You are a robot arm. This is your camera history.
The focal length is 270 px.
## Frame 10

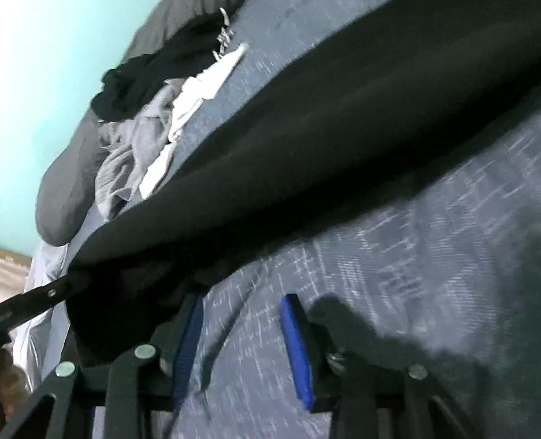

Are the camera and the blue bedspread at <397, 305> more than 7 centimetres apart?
yes

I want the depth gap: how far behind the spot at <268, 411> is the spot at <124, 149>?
36.3 centimetres

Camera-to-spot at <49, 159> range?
99.5 centimetres

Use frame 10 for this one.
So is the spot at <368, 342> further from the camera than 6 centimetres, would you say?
yes

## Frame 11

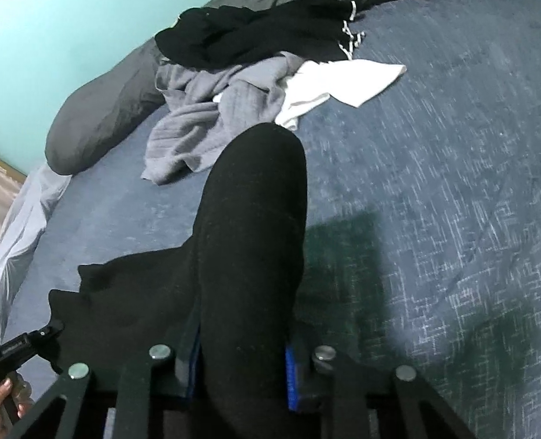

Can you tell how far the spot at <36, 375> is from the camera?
34.3 centimetres

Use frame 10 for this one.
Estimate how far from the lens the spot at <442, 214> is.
11.0 centimetres

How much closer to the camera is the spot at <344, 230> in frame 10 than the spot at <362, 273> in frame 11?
6.0 centimetres

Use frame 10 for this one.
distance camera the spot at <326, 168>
11.9 centimetres

